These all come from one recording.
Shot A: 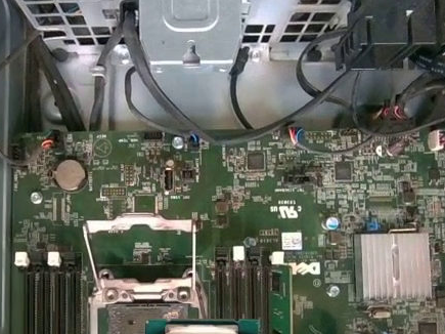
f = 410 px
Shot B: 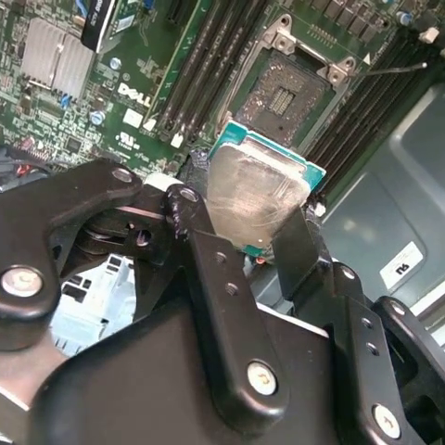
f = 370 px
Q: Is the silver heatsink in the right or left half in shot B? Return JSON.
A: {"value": "left"}
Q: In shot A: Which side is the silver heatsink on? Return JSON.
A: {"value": "right"}
